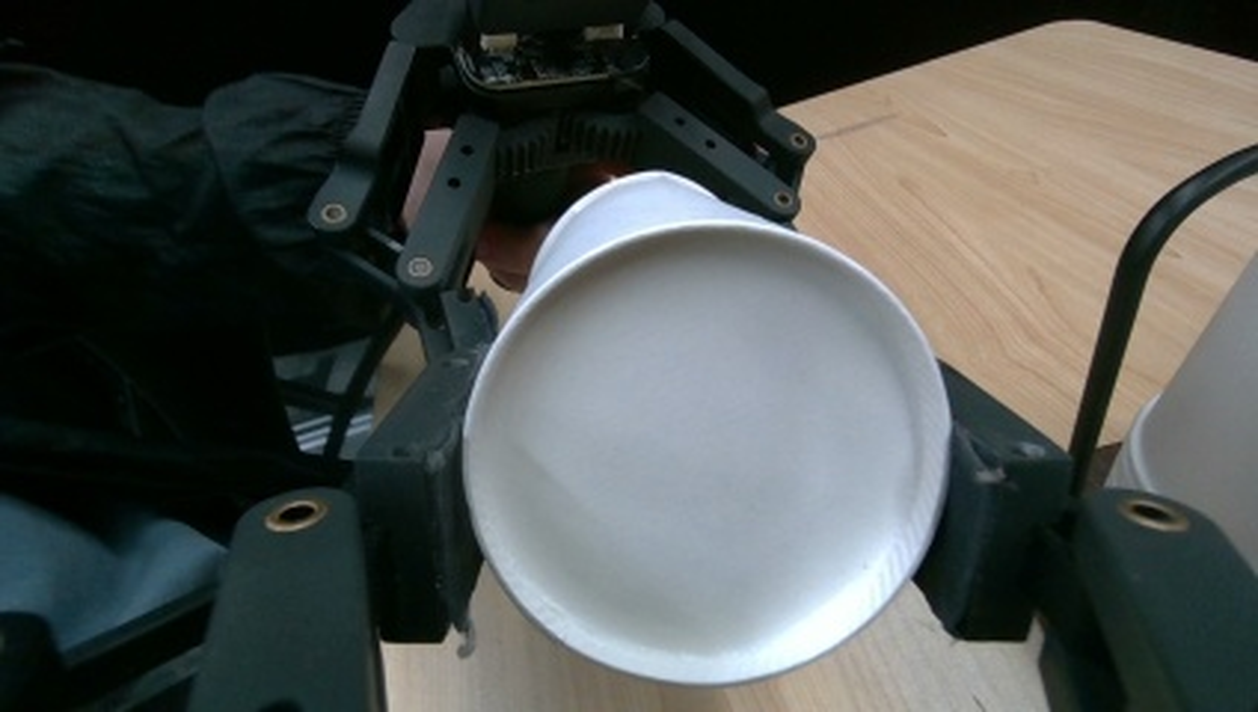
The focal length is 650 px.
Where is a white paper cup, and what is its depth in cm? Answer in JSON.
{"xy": [710, 422], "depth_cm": 7.6}
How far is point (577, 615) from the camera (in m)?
0.08
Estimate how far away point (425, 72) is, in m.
0.17
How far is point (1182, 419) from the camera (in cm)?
15.7
